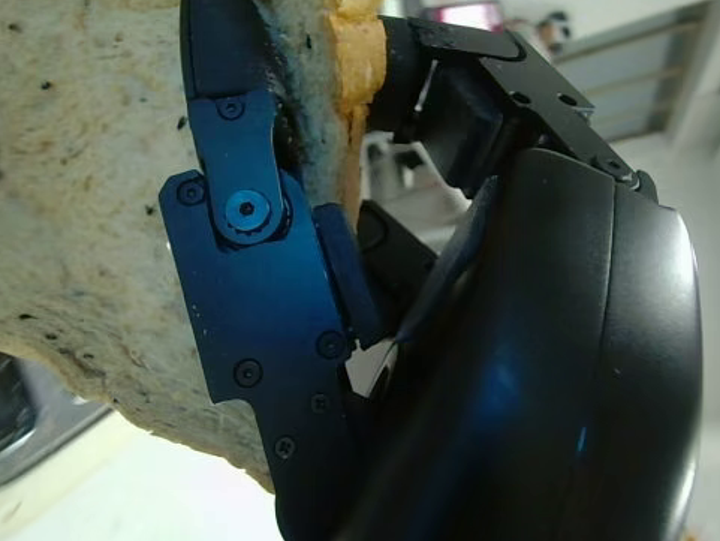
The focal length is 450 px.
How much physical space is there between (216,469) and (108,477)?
113 mm

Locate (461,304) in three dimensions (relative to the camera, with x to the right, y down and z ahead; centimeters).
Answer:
(1.4, 0.5, 6.3)

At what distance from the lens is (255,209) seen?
0.072 m

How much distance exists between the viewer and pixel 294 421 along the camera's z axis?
7.2cm

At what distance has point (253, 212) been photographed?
0.072 metres

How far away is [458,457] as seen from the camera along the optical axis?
0.054 meters

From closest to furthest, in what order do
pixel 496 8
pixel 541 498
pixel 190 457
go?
pixel 541 498
pixel 190 457
pixel 496 8

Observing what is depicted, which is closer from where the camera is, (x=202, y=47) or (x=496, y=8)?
(x=202, y=47)

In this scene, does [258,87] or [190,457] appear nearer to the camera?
[258,87]

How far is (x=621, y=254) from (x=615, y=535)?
0.123ft

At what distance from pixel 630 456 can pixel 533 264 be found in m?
0.026

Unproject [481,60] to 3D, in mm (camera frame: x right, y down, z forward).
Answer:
(27, -47, 98)

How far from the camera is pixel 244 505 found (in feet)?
1.566

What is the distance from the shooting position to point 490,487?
0.052 meters

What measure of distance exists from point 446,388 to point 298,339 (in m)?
0.026

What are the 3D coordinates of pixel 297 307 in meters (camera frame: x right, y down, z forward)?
(-0.010, 0.006, 0.073)

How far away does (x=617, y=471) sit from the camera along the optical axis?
0.053 m

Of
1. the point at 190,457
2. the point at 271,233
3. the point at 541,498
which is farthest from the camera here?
the point at 190,457

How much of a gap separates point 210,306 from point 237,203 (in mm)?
17

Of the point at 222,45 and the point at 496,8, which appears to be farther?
the point at 496,8

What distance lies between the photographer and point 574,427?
0.053 meters

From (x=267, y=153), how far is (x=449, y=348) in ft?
0.136

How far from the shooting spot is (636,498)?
2.06 inches
